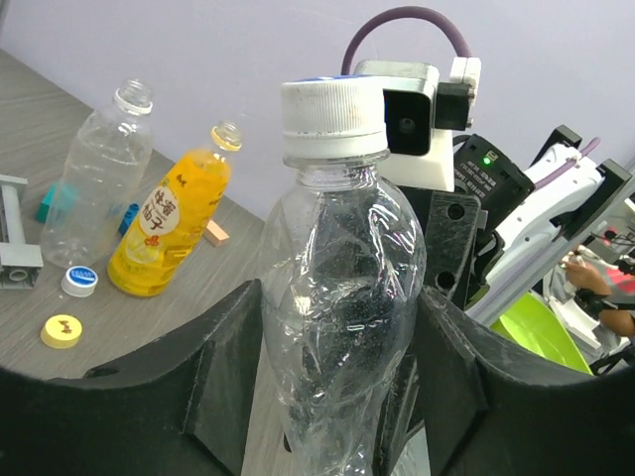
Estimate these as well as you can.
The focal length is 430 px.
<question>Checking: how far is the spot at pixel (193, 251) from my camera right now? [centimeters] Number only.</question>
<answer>60.4</answer>
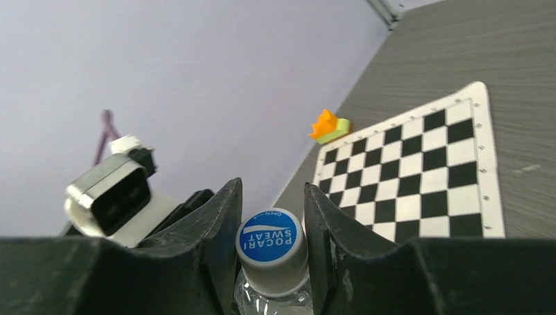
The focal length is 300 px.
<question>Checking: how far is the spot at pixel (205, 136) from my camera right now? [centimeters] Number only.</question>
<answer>69.8</answer>
